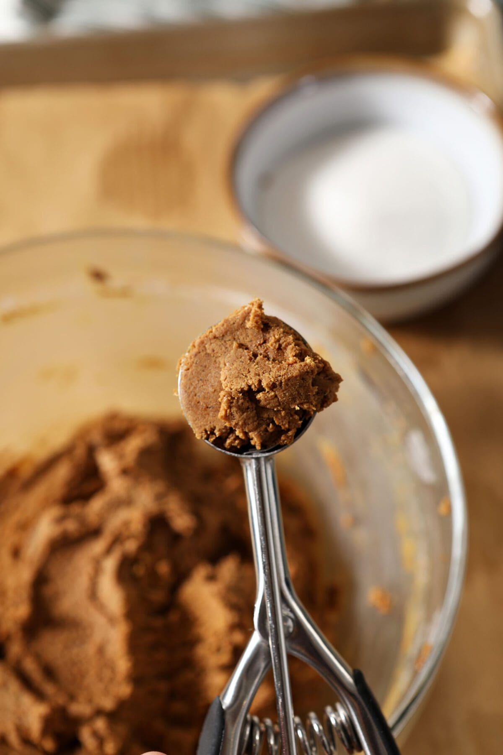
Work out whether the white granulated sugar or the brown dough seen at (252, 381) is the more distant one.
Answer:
white granulated sugar
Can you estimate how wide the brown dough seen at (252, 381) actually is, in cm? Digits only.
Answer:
4.4
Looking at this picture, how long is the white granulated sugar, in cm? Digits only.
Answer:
9.2
